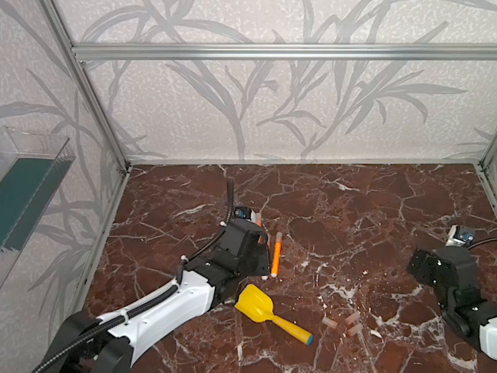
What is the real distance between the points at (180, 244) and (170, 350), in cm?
28.4
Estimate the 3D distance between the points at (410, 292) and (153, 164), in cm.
87.1
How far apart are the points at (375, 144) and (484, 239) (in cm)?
56.9
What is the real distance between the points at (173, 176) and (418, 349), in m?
0.847
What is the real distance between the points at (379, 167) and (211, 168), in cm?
54.2
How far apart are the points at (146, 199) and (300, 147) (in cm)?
50.4
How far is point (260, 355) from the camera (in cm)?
85.6
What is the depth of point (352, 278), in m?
0.977
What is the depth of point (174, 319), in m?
0.544
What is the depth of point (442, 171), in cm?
122.7
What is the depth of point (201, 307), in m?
0.600
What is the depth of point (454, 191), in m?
1.171
